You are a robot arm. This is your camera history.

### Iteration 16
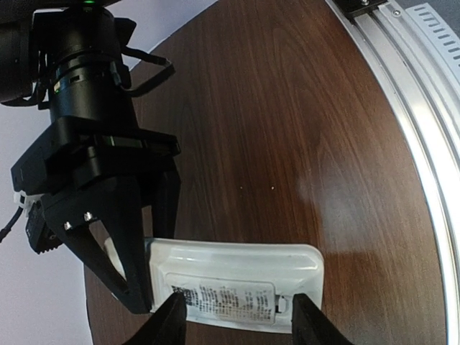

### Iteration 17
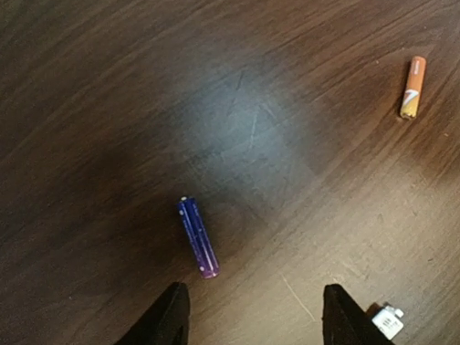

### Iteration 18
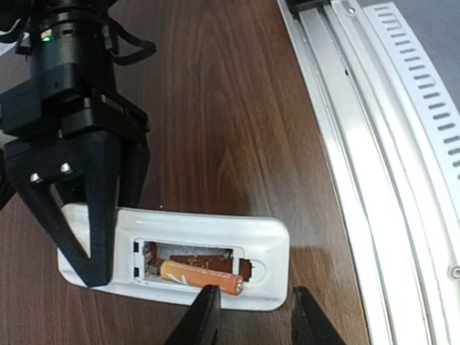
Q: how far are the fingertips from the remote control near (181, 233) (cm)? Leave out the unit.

6.2

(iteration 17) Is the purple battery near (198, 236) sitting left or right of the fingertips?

left

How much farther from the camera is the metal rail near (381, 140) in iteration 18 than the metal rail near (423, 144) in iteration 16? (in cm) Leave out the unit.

5.5

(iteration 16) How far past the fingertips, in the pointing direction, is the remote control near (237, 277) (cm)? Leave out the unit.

1.3

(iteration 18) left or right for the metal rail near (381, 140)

right

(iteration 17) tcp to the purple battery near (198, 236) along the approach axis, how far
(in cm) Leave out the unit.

5.3

